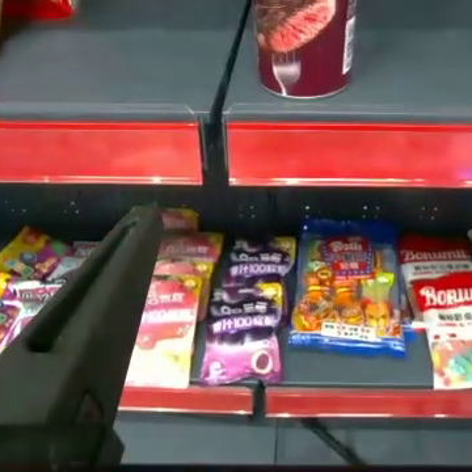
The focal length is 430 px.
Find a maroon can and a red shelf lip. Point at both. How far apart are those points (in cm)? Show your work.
Maroon can: pixel (303, 26), depth ≈ 24.4 cm
Red shelf lip: pixel (291, 401), depth ≈ 56.0 cm
Gap in the image plane ≈ 33.2 cm
Depth gap = 56.0 − 24.4 = 31.6 cm
Total distance = √(gap in the image plane² + depth gap²) = √(33.2² + 31.6²) = 45.8 cm
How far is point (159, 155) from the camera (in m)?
0.268
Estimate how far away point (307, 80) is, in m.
0.267
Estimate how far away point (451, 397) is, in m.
0.561
